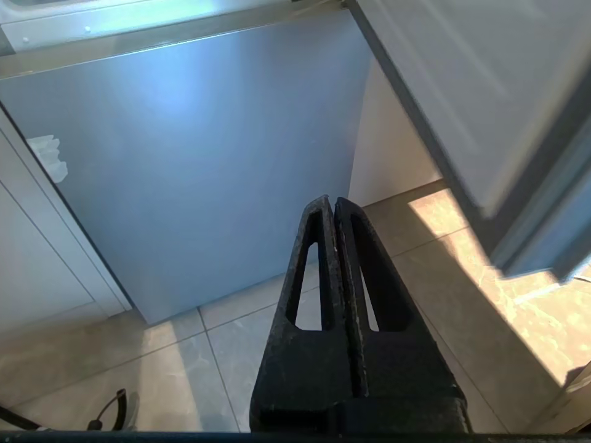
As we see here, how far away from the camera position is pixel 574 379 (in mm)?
1046

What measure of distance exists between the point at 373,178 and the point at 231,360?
2.229 feet

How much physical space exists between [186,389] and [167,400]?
0.054 m

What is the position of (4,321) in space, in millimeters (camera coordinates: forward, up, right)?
(999, -253, -737)

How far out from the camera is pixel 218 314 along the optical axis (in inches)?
46.59

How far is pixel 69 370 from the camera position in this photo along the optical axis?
1.084 metres

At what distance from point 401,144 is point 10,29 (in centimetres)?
93.1

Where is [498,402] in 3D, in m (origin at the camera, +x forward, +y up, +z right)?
(1.035, -0.481, 0.542)

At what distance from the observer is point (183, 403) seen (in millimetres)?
1033

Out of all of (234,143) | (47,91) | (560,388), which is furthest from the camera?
(560,388)

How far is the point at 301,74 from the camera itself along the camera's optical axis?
73.2 cm

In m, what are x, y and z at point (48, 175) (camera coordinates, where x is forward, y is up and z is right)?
(0.667, 0.078, -0.417)

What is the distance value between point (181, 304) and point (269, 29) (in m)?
0.780

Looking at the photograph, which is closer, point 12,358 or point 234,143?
point 234,143

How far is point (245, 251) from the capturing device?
1067 millimetres

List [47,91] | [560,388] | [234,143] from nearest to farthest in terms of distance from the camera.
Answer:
[47,91] < [234,143] < [560,388]

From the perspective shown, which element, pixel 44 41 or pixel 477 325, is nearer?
pixel 44 41

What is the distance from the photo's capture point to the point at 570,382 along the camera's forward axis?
3.513ft

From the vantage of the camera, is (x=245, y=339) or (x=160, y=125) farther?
(x=245, y=339)

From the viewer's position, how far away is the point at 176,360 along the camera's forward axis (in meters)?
1.101

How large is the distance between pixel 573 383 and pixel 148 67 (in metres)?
1.233

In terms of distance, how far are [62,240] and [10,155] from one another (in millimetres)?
246

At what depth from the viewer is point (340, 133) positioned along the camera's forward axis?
0.888 meters
